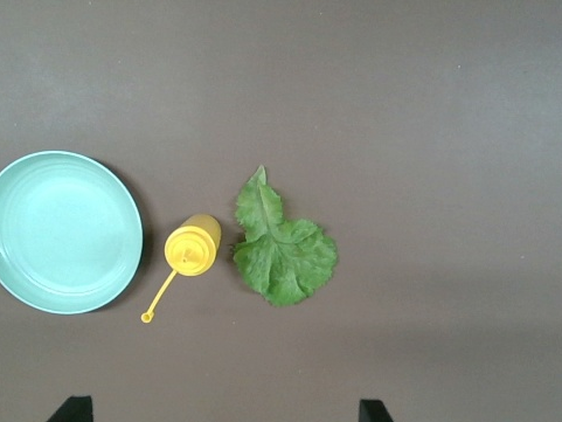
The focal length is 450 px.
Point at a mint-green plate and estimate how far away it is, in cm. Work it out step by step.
Position in the image: (61, 228)
Edges: (1, 172), (120, 291)
Apparent size = sqrt((120 - 1)**2 + (291 - 172)**2) = 168 px
Actual size ~ 19.8 cm
Depth = focal length * actual size / apparent size = 450 * 19.8 / 168 = 53.0 cm
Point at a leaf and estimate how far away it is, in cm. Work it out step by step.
Position in the image: (284, 257)
Edges: (237, 206), (316, 289)
Apparent size = sqrt((316 - 237)**2 + (289 - 206)**2) = 115 px
Actual size ~ 14.2 cm
Depth = focal length * actual size / apparent size = 450 * 14.2 / 115 = 55.6 cm
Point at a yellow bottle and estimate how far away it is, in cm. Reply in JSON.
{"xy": [191, 248], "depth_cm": 41.0}
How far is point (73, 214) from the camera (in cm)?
55.6
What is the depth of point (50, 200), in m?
0.55
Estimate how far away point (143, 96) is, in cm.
53.4
